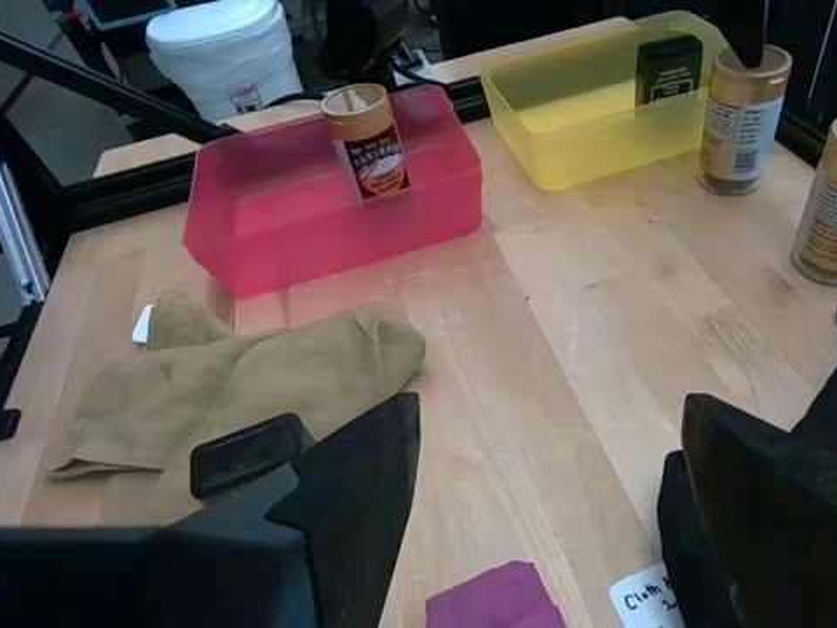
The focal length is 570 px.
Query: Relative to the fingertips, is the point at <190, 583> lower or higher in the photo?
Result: lower
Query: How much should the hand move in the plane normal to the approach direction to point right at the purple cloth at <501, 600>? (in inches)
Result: left by 0.4 inches / down by 6.8 inches
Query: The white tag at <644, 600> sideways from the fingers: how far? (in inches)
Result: right by 2.5 inches
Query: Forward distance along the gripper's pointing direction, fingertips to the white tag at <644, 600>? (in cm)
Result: approximately 12.5 centimetres
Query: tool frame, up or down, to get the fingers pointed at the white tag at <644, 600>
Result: down
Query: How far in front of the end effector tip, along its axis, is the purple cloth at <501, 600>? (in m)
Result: approximately 0.116 metres
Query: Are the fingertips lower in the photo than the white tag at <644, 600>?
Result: no
